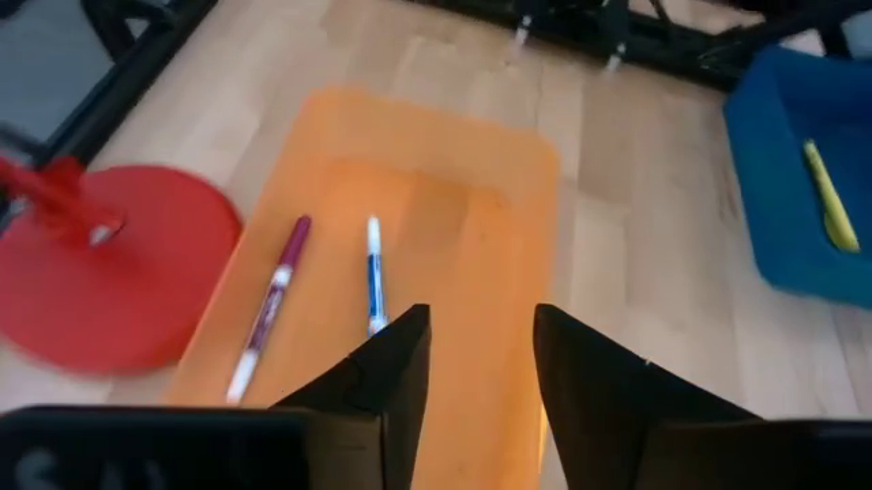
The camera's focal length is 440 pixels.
**To push the pink marker at x=273, y=306 away from the gripper, which side of it should your hand go on, left or right, as seen from the camera?
1) left
2) right**
2

**Would the test x > width / 2 evaluate to true for the pink marker at x=273, y=306?
1) no
2) yes**
1

